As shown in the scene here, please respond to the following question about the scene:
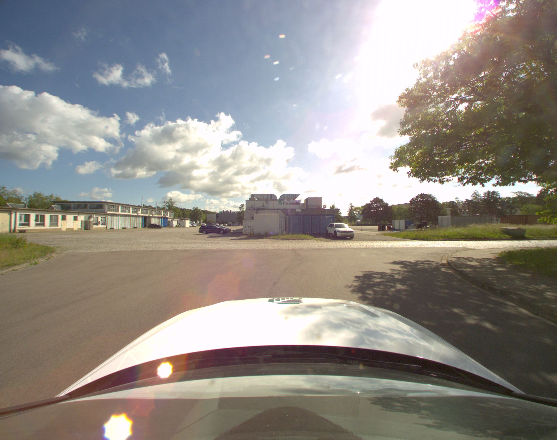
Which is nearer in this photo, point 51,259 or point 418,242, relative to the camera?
point 51,259

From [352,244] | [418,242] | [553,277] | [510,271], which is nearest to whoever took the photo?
[553,277]

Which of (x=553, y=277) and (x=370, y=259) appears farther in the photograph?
(x=370, y=259)

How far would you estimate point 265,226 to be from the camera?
25.4 meters

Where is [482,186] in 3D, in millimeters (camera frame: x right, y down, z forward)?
(7966, -1281, 8313)

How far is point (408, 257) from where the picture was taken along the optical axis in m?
9.53

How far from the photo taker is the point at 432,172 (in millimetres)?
8893

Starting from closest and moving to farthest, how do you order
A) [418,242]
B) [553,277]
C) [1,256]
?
[553,277] → [1,256] → [418,242]

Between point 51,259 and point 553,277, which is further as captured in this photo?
point 51,259

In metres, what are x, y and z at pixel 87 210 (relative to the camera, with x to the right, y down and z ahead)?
(-51.42, -2.25, 54.90)

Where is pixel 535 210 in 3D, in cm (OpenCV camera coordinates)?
(1507, -49, 1243)

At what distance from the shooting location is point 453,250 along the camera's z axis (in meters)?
12.3

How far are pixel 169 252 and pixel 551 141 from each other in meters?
17.6

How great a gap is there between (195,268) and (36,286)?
3726 mm

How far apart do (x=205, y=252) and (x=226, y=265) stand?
399 cm

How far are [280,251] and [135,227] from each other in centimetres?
7435

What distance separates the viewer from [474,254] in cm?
967

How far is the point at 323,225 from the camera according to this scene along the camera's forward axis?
2654 cm

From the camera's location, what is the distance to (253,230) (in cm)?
2543

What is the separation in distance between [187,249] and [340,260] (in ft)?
29.7

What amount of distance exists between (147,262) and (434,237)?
2368 cm

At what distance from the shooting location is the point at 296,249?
12392 millimetres

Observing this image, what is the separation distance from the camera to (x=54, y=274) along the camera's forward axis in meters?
6.67
